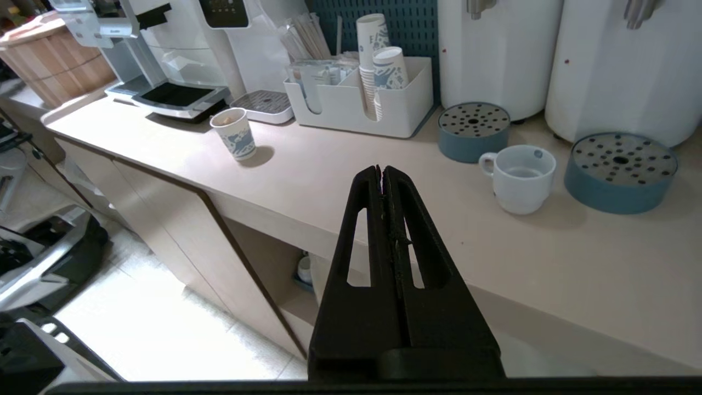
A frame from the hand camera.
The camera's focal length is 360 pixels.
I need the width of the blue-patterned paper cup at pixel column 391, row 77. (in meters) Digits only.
0.056
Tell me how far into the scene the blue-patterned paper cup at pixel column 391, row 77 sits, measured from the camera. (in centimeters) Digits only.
63.4
